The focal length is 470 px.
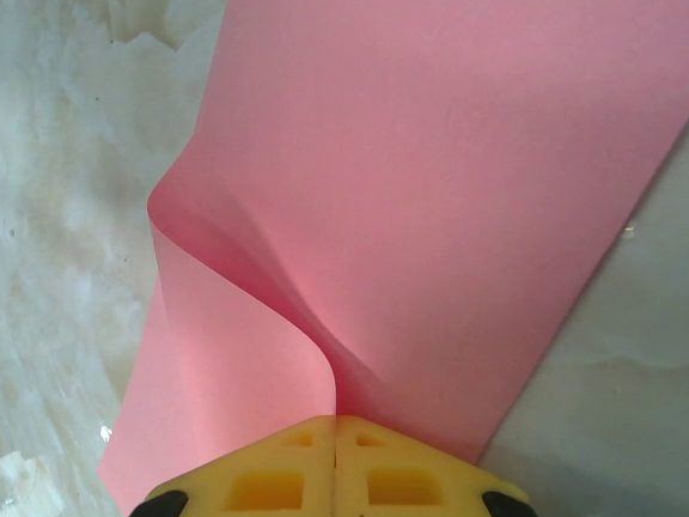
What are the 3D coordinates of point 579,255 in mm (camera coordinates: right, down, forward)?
(33, 0, 67)

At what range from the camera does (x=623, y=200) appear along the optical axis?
0.209 ft

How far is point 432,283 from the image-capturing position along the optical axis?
3.16 inches

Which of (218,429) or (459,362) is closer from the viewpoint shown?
(459,362)

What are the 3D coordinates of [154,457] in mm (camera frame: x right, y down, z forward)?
(-56, 59, 137)

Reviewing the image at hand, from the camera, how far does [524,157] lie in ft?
0.232

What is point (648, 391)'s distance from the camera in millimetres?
63

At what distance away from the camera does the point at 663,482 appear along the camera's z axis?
0.062 m

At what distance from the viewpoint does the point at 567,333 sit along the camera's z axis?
0.225 feet

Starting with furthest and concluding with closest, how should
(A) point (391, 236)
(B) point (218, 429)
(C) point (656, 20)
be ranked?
(B) point (218, 429)
(A) point (391, 236)
(C) point (656, 20)

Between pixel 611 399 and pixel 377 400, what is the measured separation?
0.039 m

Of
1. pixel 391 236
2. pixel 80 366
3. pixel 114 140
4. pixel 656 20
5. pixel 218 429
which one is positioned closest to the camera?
pixel 656 20

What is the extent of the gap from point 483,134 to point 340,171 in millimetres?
28

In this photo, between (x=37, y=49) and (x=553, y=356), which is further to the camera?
(x=37, y=49)

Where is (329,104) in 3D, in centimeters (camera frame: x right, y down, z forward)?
(-0.3, -3.0, 9.1)

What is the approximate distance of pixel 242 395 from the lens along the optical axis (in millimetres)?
111

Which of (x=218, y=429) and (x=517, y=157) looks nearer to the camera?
(x=517, y=157)

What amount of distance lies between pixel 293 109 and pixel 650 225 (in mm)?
67

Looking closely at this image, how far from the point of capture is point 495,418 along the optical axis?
2.96 inches

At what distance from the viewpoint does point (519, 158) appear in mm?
71

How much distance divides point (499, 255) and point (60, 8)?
0.560ft

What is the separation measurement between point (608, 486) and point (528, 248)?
0.036 metres

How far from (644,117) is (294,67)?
0.064m
